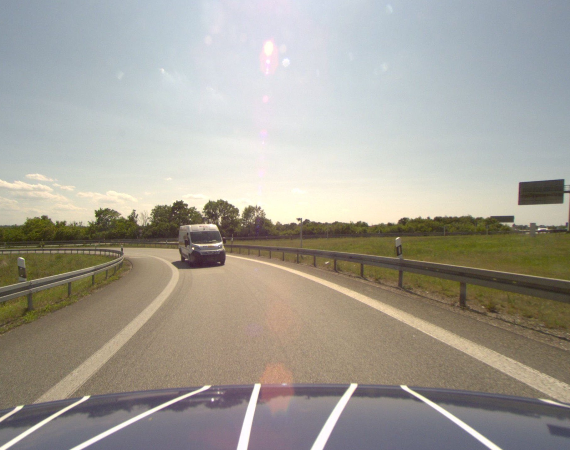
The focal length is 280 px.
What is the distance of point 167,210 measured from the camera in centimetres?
7117

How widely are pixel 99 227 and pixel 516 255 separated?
84.6 meters

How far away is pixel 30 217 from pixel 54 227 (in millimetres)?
10071

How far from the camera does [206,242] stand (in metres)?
16.4

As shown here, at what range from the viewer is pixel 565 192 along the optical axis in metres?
54.7

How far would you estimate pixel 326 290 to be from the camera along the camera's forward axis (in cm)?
824

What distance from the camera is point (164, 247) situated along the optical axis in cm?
4016

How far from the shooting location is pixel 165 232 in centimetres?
6273

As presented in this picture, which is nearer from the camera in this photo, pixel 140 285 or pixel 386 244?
pixel 140 285

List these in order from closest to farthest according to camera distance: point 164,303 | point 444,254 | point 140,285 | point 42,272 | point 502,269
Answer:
1. point 164,303
2. point 140,285
3. point 502,269
4. point 444,254
5. point 42,272

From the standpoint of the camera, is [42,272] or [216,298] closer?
[216,298]

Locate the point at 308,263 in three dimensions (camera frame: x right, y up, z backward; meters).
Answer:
(1.15, -2.08, -15.20)

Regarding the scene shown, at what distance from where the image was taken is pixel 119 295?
8.63m

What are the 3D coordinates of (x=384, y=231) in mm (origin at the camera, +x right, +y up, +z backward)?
(19584, -1429, -59641)

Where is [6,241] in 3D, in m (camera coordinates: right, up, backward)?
(-68.26, -3.99, -63.00)

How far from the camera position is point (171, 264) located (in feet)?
59.9

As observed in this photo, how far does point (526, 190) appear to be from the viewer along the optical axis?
5778cm

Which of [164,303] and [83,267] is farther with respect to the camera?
[83,267]

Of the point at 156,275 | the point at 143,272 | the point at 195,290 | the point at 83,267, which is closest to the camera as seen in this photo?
the point at 195,290

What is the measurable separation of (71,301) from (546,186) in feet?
237

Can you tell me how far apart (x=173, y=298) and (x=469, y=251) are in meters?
17.3

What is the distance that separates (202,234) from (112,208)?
72.4 meters

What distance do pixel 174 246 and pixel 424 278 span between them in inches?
1577
